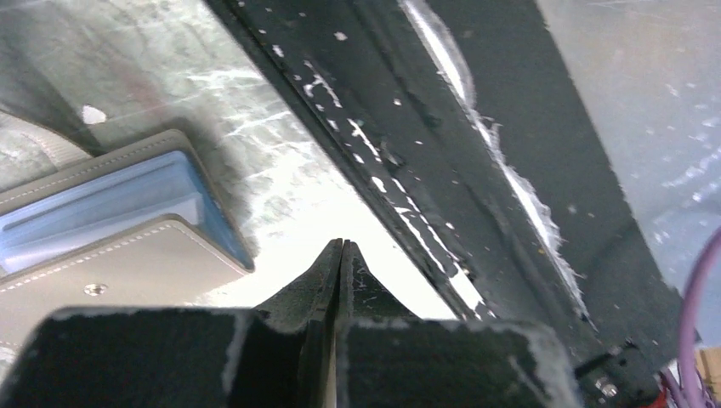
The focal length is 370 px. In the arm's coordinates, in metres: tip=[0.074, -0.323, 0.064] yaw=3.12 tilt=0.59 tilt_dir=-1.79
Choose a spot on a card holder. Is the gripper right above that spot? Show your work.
Card holder: pixel (156, 265)
Spot straight below the gripper: (335, 207)
Error right in the picture: about -0.080 m
Error up in the picture: about -0.011 m
Picture right, in the arm's axes = (cos(yaw), sin(yaw)) = (cos(3.12), sin(3.12)) = (-1.000, 0.022)
Picture up, in the arm's axes = (-sin(yaw), cos(yaw)) = (-0.022, -1.000)
Move = error right * picture right + error up * picture up = -0.080 * (-1.000, 0.022) + (-0.011) * (-0.022, -1.000) = (0.080, 0.009) m
New position = tip + move = (0.074, -0.323) + (0.080, 0.009) = (0.154, -0.314) m
Length of the move = sqrt(0.080^2 + 0.009^2) = 0.081 m
Lined up (within 0.02 m)? 0.081 >= 0.02, so no
